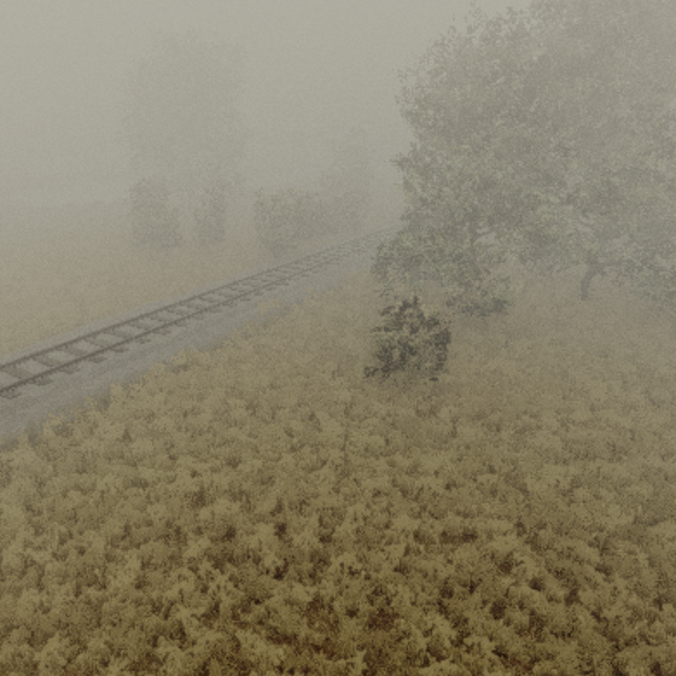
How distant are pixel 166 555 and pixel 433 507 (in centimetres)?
594

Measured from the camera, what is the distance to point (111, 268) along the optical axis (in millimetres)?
30779

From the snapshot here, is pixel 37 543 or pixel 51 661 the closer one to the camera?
pixel 51 661

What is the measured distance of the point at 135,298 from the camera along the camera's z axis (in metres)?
25.7

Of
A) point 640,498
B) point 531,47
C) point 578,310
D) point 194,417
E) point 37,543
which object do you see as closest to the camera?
point 37,543

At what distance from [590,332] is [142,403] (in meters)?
18.6

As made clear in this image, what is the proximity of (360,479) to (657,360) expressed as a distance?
46.1 feet

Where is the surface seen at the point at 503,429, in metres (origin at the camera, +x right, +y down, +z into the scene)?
(4.81, 2.66, 16.52)

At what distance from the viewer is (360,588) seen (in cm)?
1063

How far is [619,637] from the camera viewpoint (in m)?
10.4

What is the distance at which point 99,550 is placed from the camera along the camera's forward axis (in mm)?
11099

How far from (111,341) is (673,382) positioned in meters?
19.9

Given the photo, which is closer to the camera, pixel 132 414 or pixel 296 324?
pixel 132 414

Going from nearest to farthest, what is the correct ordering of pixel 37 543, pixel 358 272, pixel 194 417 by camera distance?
pixel 37 543
pixel 194 417
pixel 358 272

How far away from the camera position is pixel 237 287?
2695 cm

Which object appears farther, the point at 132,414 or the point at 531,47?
the point at 531,47

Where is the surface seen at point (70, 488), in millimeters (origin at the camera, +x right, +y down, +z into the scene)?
(-6470, 3606, 13042)

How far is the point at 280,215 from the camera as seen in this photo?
32.8 meters

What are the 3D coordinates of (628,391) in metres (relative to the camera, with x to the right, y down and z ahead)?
(9.64, 1.76, 19.05)

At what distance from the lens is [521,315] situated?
2574 centimetres

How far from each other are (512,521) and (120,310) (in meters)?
18.1
